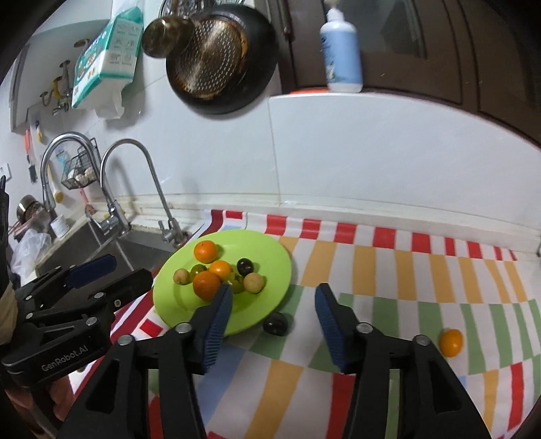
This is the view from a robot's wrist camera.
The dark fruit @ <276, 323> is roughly 2.9 centimetres across.
